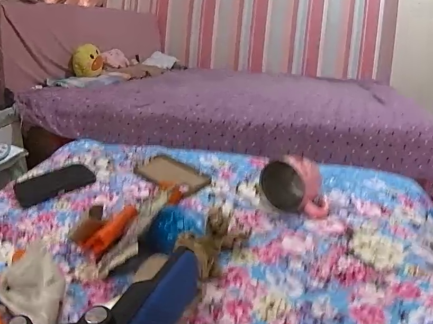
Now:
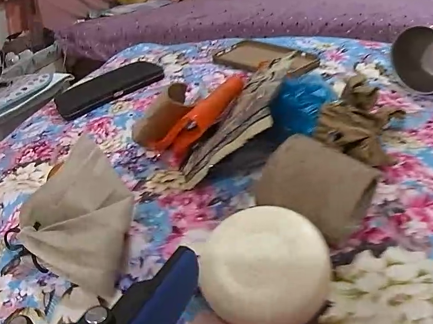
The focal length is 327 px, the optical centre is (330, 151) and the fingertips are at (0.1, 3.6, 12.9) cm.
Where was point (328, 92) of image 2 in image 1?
[185, 223]
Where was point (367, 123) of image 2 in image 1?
[201, 250]
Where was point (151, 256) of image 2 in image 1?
[73, 315]
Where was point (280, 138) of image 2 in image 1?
[150, 254]
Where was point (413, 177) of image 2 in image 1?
[237, 285]
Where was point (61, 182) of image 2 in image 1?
[23, 265]
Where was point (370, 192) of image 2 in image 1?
[199, 295]
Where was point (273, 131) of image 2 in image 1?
[149, 248]
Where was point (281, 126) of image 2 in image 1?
[155, 244]
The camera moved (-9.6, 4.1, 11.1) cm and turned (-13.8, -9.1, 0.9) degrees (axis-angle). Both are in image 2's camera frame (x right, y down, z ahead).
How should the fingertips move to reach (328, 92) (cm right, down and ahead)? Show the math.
Match in image 1: (185, 223)
Lens distortion: too large to triangulate
Depth by eye: about 23.2 cm
Right of the camera = (x - centre x) * depth / focal length = (328 - 330) * 23.2 / 327 = -0.1 cm
Down from the camera = (y - centre y) * depth / focal length = (92 - 151) * 23.2 / 327 = -4.2 cm
Offset = (right, down, depth) - fingertips = (-0.1, -4.2, 23.2) - (0.1, 3.6, 12.9) = (-0.2, -7.8, 10.3) cm
Between the fingers? no
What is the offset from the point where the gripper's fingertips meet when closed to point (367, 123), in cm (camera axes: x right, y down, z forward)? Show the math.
Match in image 1: (201, 250)
Lens distortion: too large to triangulate
Depth by eye: about 20.6 cm
Right of the camera = (x - centre x) * depth / focal length = (367 - 330) * 20.6 / 327 = 2.3 cm
Down from the camera = (y - centre y) * depth / focal length = (123 - 151) * 20.6 / 327 = -1.8 cm
Offset = (right, down, depth) - fingertips = (2.3, -1.8, 20.6) - (0.1, 3.6, 12.9) = (2.2, -5.4, 7.7) cm
Between the fingers? no
